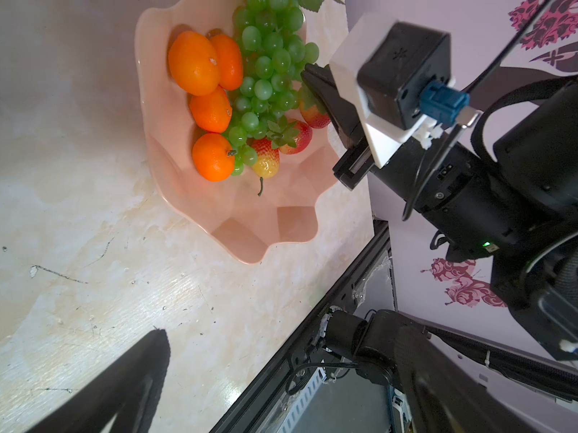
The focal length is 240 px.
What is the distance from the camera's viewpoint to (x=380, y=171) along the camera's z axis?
209mm

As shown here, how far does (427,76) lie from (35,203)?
0.247 metres

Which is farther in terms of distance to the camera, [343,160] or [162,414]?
[162,414]

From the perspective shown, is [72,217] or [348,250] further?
[348,250]

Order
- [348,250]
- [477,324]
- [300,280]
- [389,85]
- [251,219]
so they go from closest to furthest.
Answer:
[389,85] → [251,219] → [300,280] → [348,250] → [477,324]

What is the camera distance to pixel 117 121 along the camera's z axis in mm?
191

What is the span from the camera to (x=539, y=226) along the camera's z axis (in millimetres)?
176

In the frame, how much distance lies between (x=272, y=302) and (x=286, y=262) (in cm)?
5.6

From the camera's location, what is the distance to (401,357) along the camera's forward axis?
0.094 metres

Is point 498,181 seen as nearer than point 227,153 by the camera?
Yes

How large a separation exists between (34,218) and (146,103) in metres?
0.107

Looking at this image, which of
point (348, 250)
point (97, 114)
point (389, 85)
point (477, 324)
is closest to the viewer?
point (389, 85)

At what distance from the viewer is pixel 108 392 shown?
67 mm

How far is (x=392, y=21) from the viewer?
4.45 inches

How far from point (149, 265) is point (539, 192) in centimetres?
29.7

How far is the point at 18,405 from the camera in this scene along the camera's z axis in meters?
0.161

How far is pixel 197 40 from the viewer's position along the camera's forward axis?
0.579ft

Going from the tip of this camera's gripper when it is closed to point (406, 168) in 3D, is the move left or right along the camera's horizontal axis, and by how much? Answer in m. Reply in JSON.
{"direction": "right", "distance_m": 0.096}

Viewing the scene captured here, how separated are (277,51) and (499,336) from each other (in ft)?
2.435

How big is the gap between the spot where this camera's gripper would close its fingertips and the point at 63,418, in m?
0.064

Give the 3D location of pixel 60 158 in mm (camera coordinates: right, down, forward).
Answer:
(-166, -39, 167)

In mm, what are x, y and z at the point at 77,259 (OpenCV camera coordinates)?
(-161, 31, 178)

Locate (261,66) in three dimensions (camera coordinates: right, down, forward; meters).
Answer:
(-0.026, -0.134, 0.225)

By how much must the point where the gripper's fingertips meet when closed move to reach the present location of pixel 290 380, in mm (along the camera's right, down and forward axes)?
(5, 180, 272)

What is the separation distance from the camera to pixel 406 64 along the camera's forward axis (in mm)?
106

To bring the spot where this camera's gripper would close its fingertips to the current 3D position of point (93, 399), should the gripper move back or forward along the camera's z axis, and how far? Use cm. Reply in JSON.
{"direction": "back", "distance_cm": 3.4}

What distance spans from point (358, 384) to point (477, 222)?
1.660 feet
